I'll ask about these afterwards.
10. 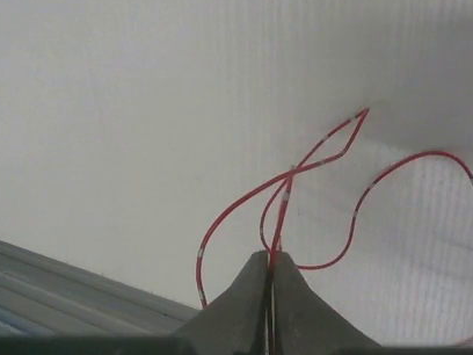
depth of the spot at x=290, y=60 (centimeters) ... 19
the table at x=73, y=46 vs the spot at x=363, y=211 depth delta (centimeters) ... 6
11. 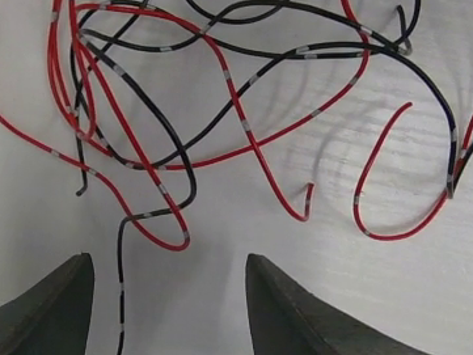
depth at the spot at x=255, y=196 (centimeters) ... 16
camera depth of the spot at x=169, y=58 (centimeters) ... 15
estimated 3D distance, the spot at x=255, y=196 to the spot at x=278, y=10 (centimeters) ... 6
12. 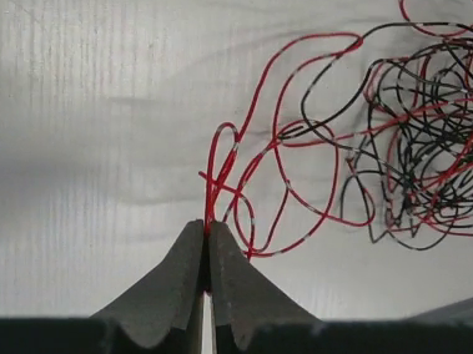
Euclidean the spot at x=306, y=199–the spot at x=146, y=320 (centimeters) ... 18
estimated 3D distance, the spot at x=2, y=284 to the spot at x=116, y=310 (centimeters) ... 12
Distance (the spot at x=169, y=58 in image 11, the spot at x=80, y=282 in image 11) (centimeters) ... 7
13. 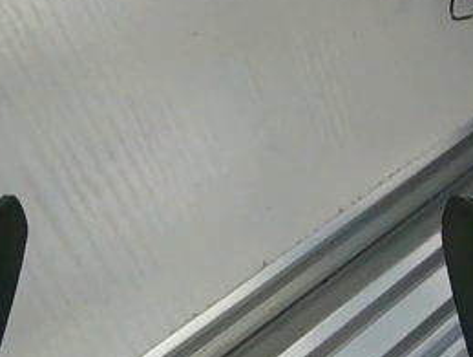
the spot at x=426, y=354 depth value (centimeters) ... 37
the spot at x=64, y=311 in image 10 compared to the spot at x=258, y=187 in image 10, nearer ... spot at x=258, y=187 in image 10
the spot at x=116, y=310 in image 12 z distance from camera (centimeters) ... 8
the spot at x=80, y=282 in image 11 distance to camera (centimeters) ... 12
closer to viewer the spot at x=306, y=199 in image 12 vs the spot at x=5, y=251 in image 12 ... spot at x=5, y=251 in image 12
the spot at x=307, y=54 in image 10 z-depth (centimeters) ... 19
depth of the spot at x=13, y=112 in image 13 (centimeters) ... 25
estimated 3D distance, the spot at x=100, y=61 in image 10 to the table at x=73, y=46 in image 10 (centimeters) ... 2
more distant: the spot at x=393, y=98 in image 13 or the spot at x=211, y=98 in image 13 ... spot at x=393, y=98 in image 13
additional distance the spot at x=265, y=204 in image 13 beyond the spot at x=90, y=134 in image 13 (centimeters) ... 4
